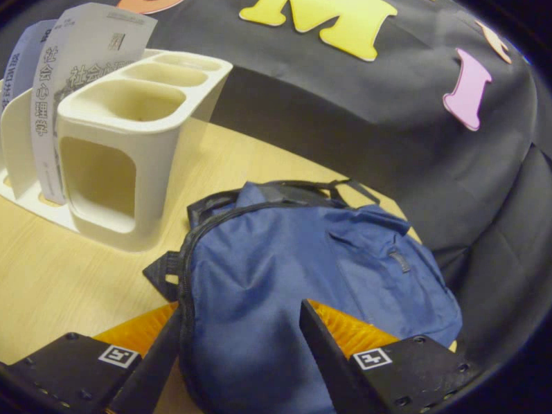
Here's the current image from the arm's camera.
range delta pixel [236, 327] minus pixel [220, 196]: -125 mm
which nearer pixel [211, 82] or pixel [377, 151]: pixel [211, 82]
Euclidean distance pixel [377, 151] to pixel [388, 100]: 175 mm
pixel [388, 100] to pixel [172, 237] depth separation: 249 mm
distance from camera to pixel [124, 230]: 175 mm
